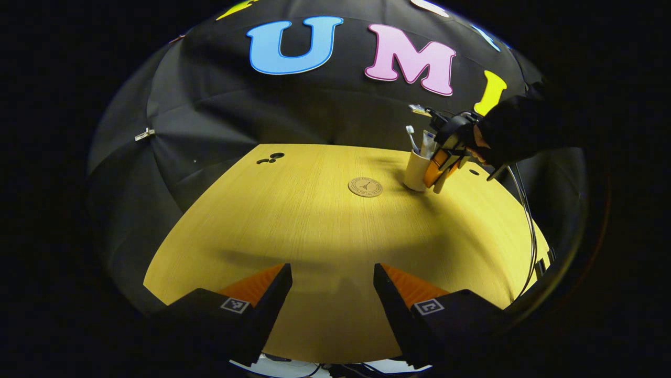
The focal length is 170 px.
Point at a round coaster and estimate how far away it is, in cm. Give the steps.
Location: (366, 187)
Opposite edges: (348, 187), (382, 187)
Apparent size = 382 − 348 = 34 px
Real size ≈ 8.9 cm
Depth = focal length × real size / apparent size = 170 × 8.9 / 34 = 44.5 cm
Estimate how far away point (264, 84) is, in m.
0.432
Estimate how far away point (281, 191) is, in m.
0.385
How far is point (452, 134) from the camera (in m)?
0.229
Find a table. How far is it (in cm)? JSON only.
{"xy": [293, 226], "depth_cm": 29.8}
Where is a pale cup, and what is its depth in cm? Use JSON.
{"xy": [415, 172], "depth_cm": 38.5}
